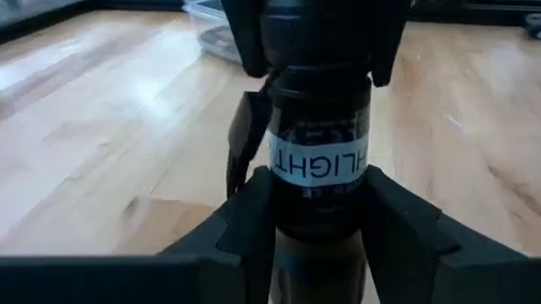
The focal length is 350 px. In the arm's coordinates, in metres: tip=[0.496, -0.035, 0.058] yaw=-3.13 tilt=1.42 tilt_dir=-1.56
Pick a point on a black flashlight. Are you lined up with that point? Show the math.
Black flashlight: at (317, 157)
Going straight down, the gripper lands at: (307, 291)
Error right in the image ≈ -0.003 m
Error up in the image ≈ -0.017 m, ignoring height (the point only appears above the landing spot because of the viewpoint)
Image right, in the arm's axes = (cos(yaw), sin(yaw)) = (cos(-3.13), sin(-3.13)) = (-1.000, -0.012)
Image up, in the arm's axes = (-sin(yaw), cos(yaw)) = (0.012, -1.000)
Move = error right * image right + error up * image up = -0.003 * (-1.000, -0.012) + (-0.017) * (0.012, -1.000) = (0.003, 0.017) m
Goal = tip + move = (0.496, -0.035) + (0.003, 0.017) = (0.499, -0.018) m
Length of the move = sqrt(0.003^2 + 0.017^2) = 0.017 m
Lined up (within 0.02 m)? 0.017 < 0.02, so yes
